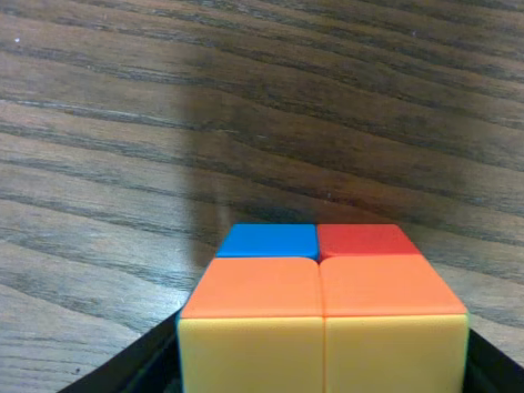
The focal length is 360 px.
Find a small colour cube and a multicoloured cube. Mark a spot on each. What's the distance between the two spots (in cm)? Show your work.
Small colour cube: pixel (346, 239), depth ≈ 9.8 cm
Multicoloured cube: pixel (344, 322), depth ≈ 6.5 cm
Offset in the image plane ≈ 1.2 cm
Depth offset = 9.8 - 6.5 = 3.3 cm
Straight-line distance = √(offset in the image plane² + depth offset²) = √(1.2² + 3.3²) = 3.5 cm
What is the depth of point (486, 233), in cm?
11.0
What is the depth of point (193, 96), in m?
0.10
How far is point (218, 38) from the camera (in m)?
0.10
